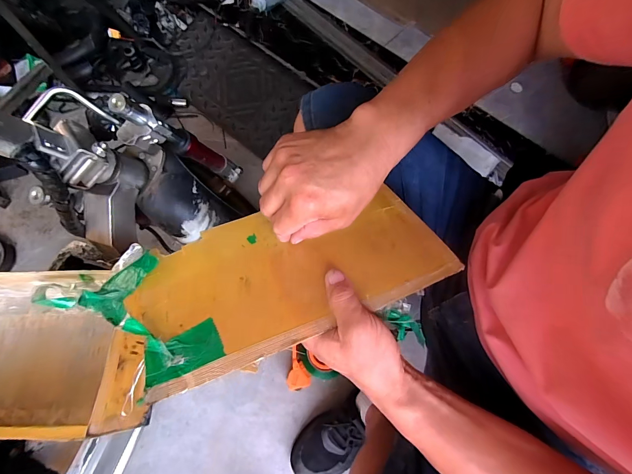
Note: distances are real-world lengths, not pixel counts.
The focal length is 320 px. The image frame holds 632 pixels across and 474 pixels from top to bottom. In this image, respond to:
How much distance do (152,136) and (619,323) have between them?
0.544 meters

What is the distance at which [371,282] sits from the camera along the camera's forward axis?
0.329 m

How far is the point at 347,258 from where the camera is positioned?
0.348 meters

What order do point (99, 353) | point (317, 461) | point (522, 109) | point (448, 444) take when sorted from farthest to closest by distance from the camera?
point (522, 109), point (317, 461), point (99, 353), point (448, 444)

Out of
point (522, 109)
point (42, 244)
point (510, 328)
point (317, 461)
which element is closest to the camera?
point (510, 328)

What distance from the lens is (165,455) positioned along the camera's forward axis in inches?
25.62

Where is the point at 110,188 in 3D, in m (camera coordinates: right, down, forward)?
(-0.288, -0.068, 0.445)

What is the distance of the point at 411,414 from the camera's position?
0.281 metres

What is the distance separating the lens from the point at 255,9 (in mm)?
977

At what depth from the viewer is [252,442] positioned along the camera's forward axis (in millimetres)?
663

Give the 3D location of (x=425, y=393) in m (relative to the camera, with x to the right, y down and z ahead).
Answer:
(0.102, 0.145, 0.293)

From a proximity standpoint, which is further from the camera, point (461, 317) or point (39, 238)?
point (39, 238)

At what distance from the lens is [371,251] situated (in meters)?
0.353

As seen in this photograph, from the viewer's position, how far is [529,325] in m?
0.295

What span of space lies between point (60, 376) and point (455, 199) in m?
0.618

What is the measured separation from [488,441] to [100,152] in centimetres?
50.9

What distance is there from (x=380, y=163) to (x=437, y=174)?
199mm

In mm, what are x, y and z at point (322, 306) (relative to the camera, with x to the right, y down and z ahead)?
(7, 69, 315)

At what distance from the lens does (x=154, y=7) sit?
1083 mm

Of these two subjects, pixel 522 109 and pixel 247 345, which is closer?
pixel 247 345

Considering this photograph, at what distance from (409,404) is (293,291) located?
0.483 ft

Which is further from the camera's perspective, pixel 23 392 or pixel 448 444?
pixel 23 392

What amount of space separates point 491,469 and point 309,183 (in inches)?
11.14
